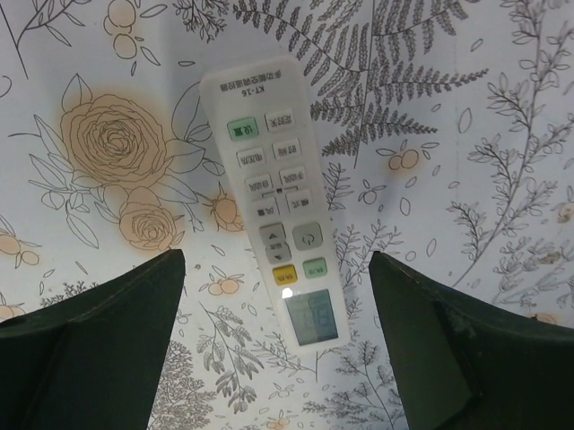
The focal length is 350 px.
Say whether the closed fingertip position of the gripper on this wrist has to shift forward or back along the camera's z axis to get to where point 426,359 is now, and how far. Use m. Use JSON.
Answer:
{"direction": "back", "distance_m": 0.055}

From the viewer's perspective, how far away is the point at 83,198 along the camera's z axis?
0.510 feet

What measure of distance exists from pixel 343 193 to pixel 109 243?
114 millimetres

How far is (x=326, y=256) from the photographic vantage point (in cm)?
15.7

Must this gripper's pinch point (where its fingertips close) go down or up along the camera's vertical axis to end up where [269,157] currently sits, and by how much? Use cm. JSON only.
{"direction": "up", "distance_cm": 4.1}

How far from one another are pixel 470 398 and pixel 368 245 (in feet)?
0.36

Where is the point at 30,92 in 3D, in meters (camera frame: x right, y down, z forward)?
(-0.094, -0.047, 0.131)

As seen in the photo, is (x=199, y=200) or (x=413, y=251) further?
(x=413, y=251)

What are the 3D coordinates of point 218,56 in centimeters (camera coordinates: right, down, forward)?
(-2.3, -6.0, 13.0)

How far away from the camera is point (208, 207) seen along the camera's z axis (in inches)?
6.38

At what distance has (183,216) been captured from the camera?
16.4 cm

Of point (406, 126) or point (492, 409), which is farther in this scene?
point (406, 126)

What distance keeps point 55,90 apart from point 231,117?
70 mm

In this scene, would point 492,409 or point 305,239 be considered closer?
point 492,409

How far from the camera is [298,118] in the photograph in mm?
124

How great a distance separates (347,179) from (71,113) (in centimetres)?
11.7

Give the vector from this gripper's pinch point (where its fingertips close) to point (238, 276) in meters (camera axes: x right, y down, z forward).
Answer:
(-0.021, 0.013, 0.035)

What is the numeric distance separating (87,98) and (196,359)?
6.28 inches

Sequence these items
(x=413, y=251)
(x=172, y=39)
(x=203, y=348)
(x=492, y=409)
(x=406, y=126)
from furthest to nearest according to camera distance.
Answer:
1. (x=203, y=348)
2. (x=413, y=251)
3. (x=406, y=126)
4. (x=172, y=39)
5. (x=492, y=409)

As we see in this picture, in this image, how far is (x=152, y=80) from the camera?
132mm

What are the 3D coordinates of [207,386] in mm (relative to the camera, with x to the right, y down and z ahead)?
(-48, 112, 233)

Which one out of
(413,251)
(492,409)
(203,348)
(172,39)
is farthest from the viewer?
(203,348)

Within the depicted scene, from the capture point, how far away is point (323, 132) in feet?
0.48

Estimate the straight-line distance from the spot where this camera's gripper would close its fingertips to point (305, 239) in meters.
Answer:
0.01

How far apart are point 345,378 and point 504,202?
150 mm

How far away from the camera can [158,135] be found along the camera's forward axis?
14.3 centimetres

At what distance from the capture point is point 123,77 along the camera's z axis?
0.13 m
